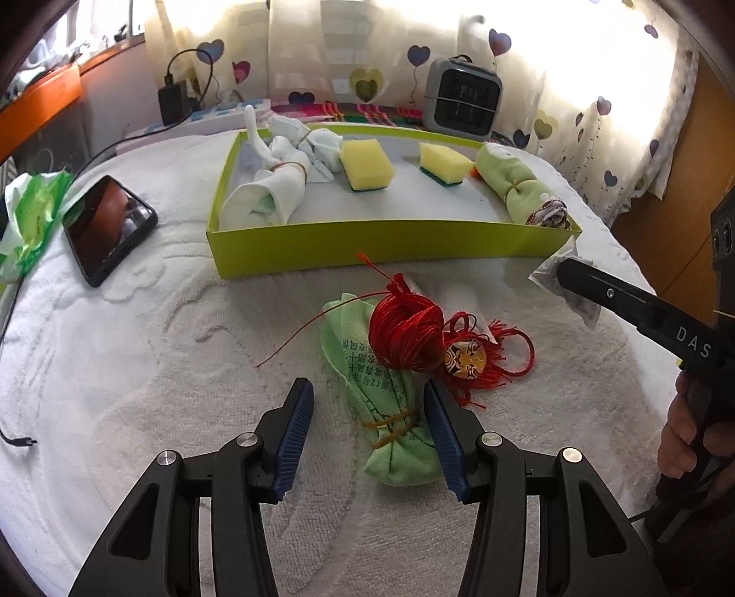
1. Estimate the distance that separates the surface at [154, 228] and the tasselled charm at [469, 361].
22.9 centimeters.
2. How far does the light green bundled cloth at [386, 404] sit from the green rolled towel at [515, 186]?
21.1 centimeters.
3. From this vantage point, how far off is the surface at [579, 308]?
14.0 centimeters.
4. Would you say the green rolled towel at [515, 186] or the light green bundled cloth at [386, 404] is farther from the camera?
The green rolled towel.
